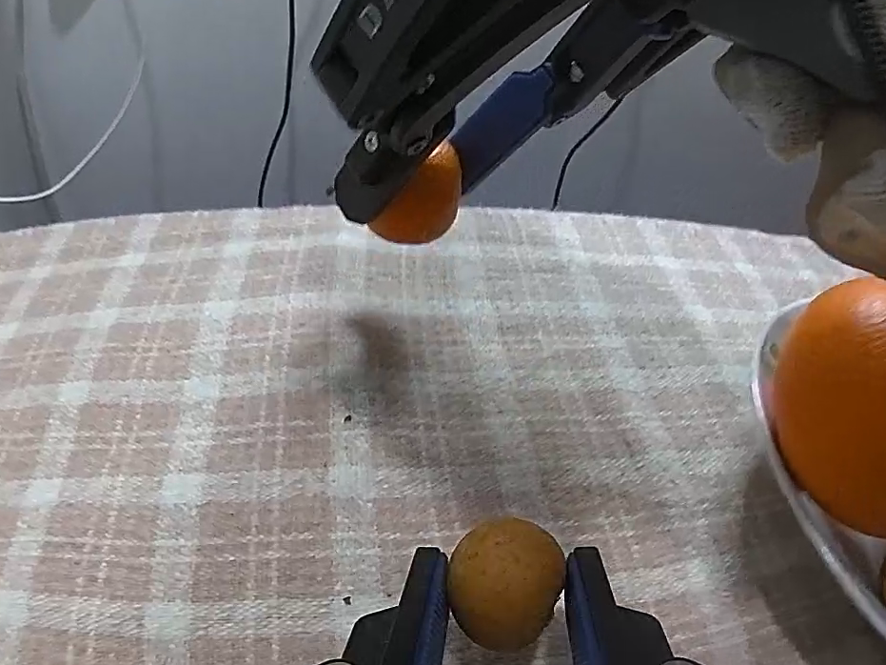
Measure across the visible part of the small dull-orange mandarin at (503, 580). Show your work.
True span ~ 3.0 cm
Opposite edges: (480, 647), (525, 519)
Span in the image = sqrt((525 - 480)**2 + (647 - 519)**2) = 136 px
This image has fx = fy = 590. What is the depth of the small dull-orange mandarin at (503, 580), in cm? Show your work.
Depth = focal length * true span / span in the image = 590 * 3.0 / 136 = 13.0 cm
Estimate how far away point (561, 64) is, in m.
0.153
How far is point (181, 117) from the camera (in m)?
0.346
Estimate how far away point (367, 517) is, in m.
0.152
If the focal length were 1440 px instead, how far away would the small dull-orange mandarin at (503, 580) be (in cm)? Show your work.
Depth = focal length * true span / span in the image = 1440 * 3.0 / 136 = 31.8 cm
